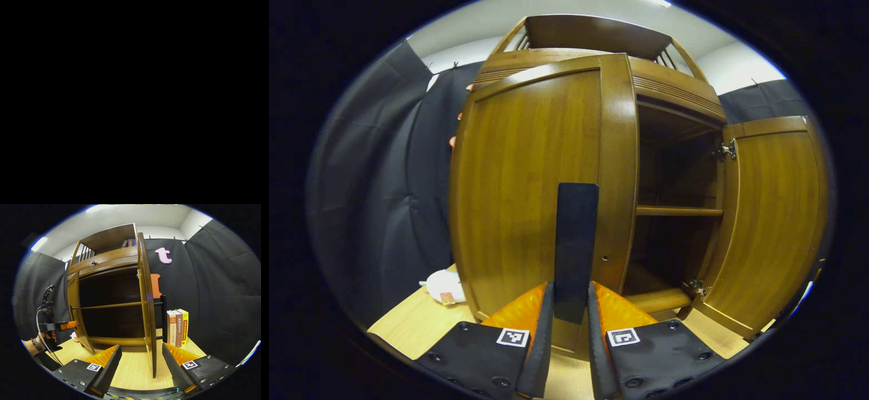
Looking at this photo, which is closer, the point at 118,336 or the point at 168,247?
the point at 118,336

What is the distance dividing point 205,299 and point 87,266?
1174 millimetres

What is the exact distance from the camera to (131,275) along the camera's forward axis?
0.69 meters

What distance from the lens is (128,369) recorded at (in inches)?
12.69

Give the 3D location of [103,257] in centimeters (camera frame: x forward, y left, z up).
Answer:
(46.9, 18.3, 32.3)

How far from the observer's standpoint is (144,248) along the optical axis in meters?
0.15

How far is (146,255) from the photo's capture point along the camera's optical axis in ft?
0.50

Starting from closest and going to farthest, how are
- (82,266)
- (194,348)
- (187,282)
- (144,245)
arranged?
(144,245), (194,348), (82,266), (187,282)

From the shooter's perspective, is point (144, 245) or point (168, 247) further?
point (168, 247)

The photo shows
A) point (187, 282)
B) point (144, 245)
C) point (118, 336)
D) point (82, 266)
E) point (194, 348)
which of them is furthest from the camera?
point (187, 282)

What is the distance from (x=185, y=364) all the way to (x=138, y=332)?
0.63m

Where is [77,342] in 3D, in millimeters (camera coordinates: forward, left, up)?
(660, 551, -443)

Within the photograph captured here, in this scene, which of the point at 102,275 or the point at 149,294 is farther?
the point at 102,275

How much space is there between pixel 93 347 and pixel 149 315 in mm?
667

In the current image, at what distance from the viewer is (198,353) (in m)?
0.29

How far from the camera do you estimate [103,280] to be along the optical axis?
723mm

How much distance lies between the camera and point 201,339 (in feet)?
2.31

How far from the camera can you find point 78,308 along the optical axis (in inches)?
13.09

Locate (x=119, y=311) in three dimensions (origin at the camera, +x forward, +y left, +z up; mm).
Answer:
(837, 105, -100)

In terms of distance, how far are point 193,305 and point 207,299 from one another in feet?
0.63

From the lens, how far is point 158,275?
2.900 ft

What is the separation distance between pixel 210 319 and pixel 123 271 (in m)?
1.04

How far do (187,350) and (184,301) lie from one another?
0.63 metres
